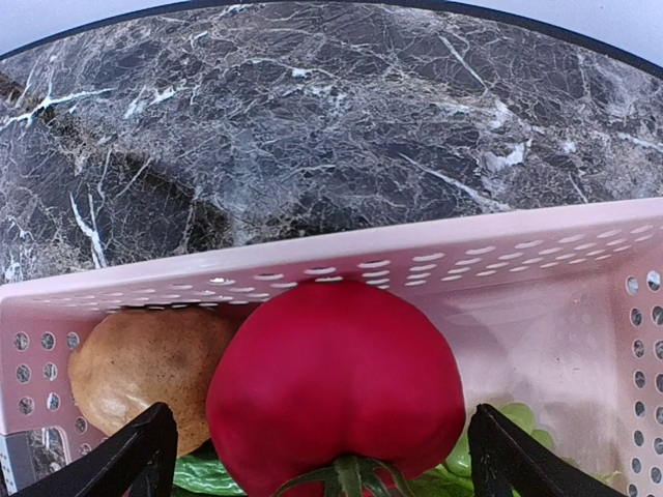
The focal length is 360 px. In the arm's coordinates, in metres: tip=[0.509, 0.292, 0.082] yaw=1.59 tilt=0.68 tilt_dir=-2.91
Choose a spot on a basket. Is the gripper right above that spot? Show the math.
Basket: pixel (544, 299)
Spot straight below the gripper: (323, 429)
Gap right in the picture ≈ 0.094 m
Gap up in the picture ≈ 0.037 m
Picture right, in the arm's axes = (cos(yaw), sin(yaw)) = (cos(1.59), sin(1.59)) = (-0.019, 1.000)
Picture up, in the arm's axes = (-sin(yaw), cos(yaw)) = (-1.000, -0.019)
Move = gap right × picture right + gap up × picture up = 0.094 × (-0.019, 1.000) + 0.037 × (-1.000, -0.019) = (-0.039, 0.093) m
Target = tip + move = (0.509, 0.292) + (-0.039, 0.093) = (0.470, 0.385) m
Distance to move = √((-0.039)² + 0.093²) = 0.101 m
Lined up (within 0.02 m)? 0.101 ≥ 0.02, so no
